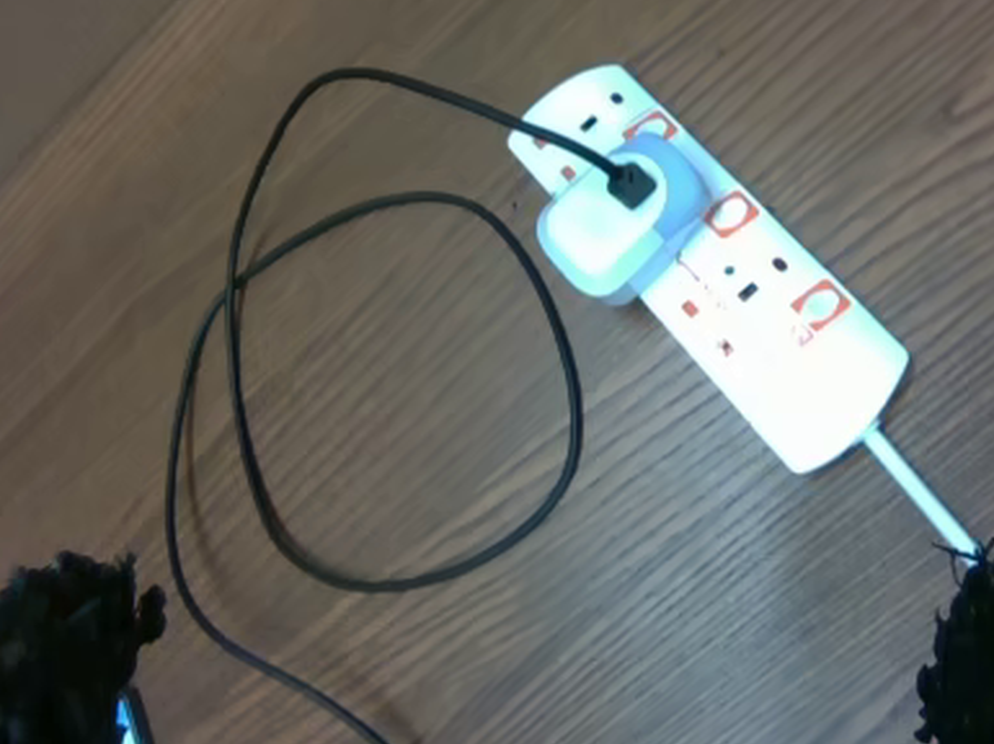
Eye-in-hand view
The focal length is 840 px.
Relative to the gripper, the plug @ (620, 220) is on the right.
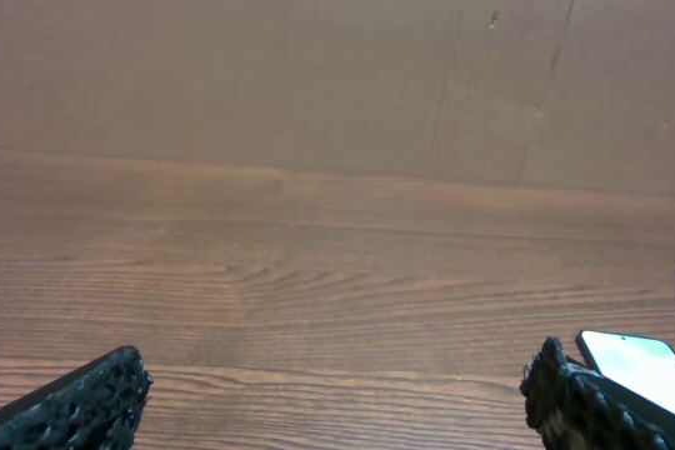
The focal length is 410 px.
Relative to the gripper, the phone @ (639, 361) is on the right.
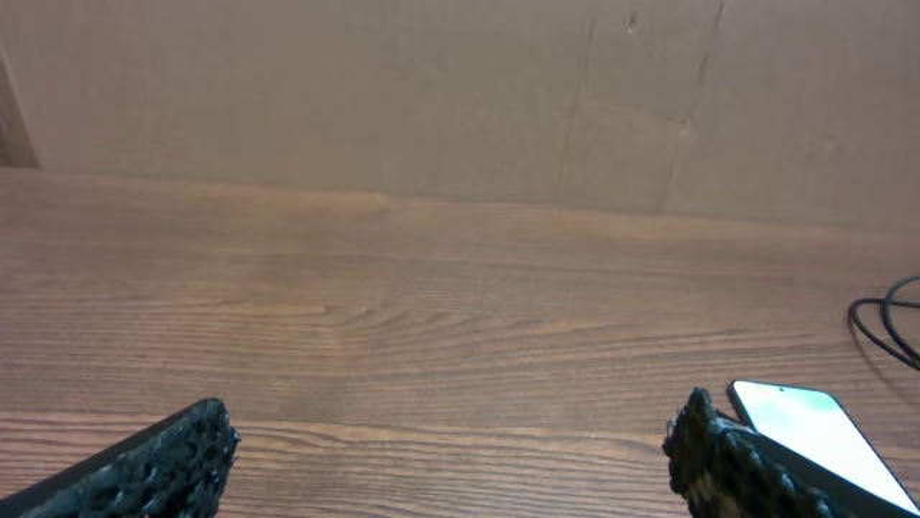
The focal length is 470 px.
Relative to the gripper, the phone @ (797, 415) is on the right.
